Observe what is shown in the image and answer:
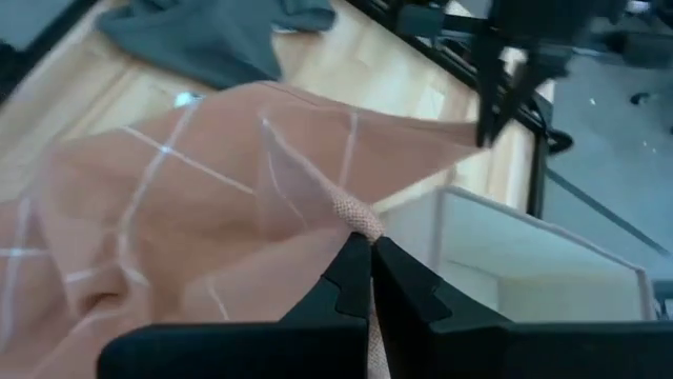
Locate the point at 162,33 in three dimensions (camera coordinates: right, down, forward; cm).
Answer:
(-20.8, -19.0, 40.4)

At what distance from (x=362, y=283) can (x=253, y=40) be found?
447 mm

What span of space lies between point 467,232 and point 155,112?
0.39 m

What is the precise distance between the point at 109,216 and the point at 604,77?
11.497 ft

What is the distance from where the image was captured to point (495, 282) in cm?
49.9

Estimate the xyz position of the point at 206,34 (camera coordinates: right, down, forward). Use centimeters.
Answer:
(-15.6, -18.9, 40.7)

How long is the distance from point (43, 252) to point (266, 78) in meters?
0.30

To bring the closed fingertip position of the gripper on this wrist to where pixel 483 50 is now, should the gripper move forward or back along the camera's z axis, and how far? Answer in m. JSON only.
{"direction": "forward", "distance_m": 0.150}

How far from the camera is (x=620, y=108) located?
8.762 ft

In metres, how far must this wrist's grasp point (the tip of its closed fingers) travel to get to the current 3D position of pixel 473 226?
0.29

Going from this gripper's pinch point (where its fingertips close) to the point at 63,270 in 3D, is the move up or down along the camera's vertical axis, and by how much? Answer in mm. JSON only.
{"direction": "down", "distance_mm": 49}

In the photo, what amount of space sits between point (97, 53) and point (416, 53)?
0.49m

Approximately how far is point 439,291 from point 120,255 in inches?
12.70

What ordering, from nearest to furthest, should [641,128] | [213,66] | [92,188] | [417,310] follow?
[417,310]
[92,188]
[213,66]
[641,128]

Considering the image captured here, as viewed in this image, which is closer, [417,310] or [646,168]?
[417,310]

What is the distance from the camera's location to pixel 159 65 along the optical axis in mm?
415

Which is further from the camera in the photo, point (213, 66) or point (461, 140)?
point (213, 66)

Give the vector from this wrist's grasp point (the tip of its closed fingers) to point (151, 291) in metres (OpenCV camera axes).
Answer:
(-0.178, 0.071, 0.199)

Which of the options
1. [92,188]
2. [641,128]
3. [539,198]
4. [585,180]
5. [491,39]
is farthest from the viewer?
[641,128]

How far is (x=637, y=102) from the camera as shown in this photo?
2.83 metres

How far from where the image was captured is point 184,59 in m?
0.41

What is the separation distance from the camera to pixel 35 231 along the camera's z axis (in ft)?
1.01

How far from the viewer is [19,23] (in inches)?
14.40

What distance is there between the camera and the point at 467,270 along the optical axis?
0.48m

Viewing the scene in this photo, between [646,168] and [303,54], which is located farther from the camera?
[646,168]

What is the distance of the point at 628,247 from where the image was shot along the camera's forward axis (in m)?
2.30

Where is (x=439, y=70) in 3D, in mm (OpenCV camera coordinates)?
(189, -225, 628)
